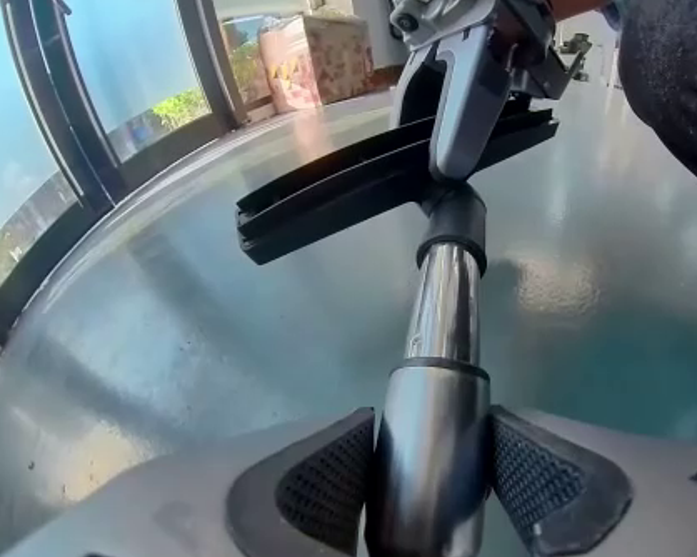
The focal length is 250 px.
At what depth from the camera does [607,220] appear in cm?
18.2

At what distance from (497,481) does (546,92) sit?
25.2 cm

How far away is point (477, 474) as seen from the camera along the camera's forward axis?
6.1 centimetres

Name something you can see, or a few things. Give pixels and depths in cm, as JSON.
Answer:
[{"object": "shiny metal vacuum wand", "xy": [446, 311], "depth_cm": 9.9}]

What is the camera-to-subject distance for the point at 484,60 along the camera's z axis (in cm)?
10.3

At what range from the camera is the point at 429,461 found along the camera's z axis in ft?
0.210

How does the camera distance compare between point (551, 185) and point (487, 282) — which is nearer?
point (487, 282)

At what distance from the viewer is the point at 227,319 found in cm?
25.2

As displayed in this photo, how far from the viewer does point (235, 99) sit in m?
1.395

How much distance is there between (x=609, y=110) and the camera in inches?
19.79

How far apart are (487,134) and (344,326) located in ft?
0.555

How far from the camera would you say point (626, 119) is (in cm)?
43.2

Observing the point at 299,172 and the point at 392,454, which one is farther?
the point at 299,172

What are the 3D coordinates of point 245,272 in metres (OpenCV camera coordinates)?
(-0.118, -0.007, 0.297)

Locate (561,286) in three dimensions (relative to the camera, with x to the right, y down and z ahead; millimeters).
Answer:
(169, 5, 155)

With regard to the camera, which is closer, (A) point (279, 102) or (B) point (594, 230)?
(B) point (594, 230)

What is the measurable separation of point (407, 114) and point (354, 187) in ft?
0.323

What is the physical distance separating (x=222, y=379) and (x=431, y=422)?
189mm
